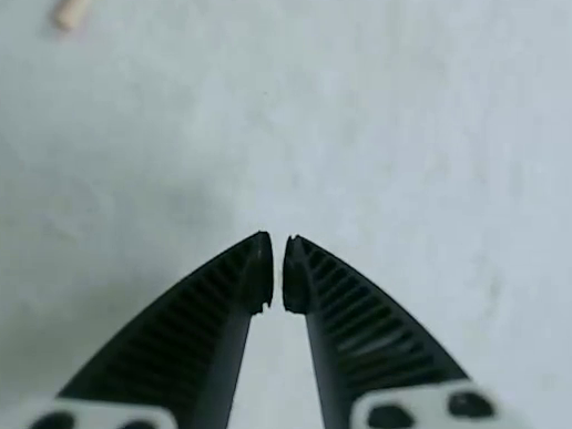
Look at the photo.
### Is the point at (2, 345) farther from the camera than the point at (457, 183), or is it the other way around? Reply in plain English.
It's the point at (457, 183).

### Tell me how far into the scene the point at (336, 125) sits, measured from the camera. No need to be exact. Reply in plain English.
About 20 cm from the camera.

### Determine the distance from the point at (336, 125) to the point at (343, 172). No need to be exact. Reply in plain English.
About 2 cm.

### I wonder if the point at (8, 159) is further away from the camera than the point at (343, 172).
No.

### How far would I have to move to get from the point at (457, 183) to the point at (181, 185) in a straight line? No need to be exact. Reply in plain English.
Looks like 12 cm.

